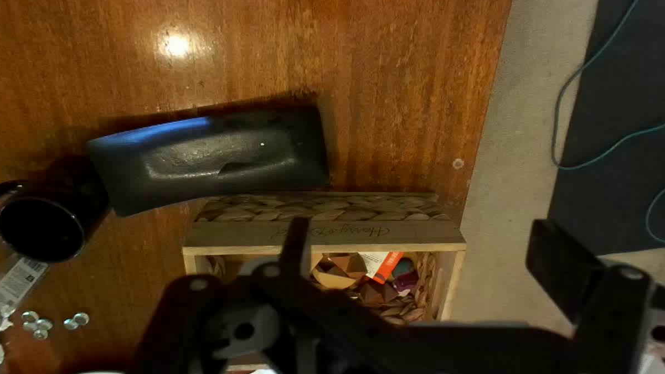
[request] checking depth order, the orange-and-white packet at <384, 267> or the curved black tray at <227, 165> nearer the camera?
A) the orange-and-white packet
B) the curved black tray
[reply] B
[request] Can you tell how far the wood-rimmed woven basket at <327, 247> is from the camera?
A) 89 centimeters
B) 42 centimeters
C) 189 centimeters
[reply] B
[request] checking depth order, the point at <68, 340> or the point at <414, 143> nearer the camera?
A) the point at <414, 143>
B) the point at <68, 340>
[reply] A
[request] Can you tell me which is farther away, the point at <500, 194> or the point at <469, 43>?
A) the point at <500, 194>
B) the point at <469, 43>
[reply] A
